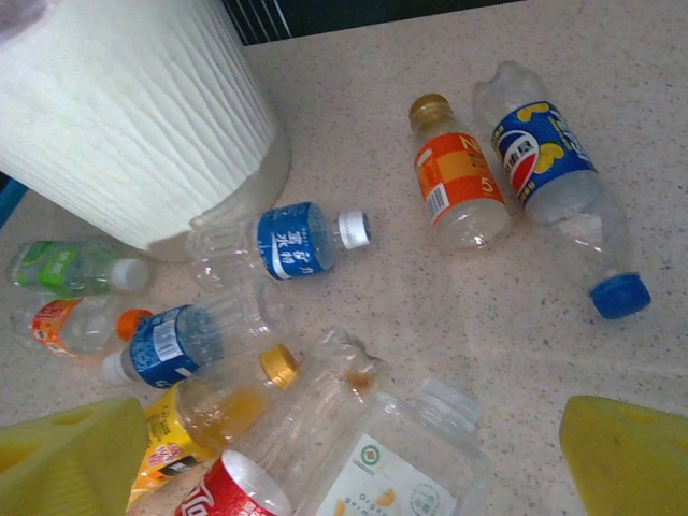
I need the width of the white cap at x=355, y=228. (in mm) Tell me briefly.
=> The breadth of the white cap at x=355, y=228 is about 24 millimetres.
How broad is the blue-labelled bottle at x=234, y=323 (mm)? Tell me briefly.
=> Edge to edge, the blue-labelled bottle at x=234, y=323 spans 50 millimetres.
How wide must the gripper open to fit around the gold-labelled bottle at x=464, y=203 (mm)? Tell me briefly.
=> In reality, the gold-labelled bottle at x=464, y=203 is 54 millimetres wide.
Depth to the blue-capped bottle at x=562, y=194, please. (in mm) Tell me briefly.
=> From the lens, the blue-capped bottle at x=562, y=194 is about 289 millimetres away.
Guess the length of the blue-labelled bottle at x=234, y=323. (in mm) Tell me briefly.
=> Measured end to end, the blue-labelled bottle at x=234, y=323 is approximately 162 millimetres.
